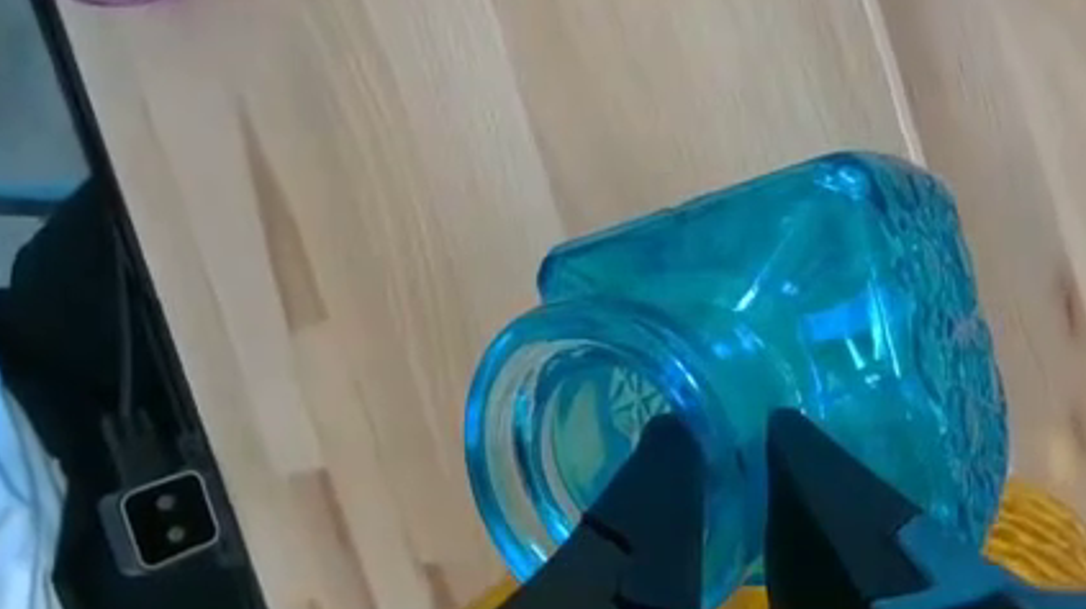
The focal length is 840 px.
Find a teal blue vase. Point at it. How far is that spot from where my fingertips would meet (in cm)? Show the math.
Where the fingertips would meet: at (725, 454), depth ≈ 10.9 cm
Teal blue vase: at (779, 296), depth ≈ 12.2 cm
Ahead = object depth − fingertip depth = 12.2 − 10.9 = 1.3 cm
Right of the fingertips ≈ 0.9 cm
Down from the fingertips ≈ -2.1 cm
Total distance = √(ahead² + right² + down²) = √(1.3² + 0.9² + (-2.1)²) = 2.6 cm
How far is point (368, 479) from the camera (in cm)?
40.9
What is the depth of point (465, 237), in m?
0.289
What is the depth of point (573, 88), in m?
0.256
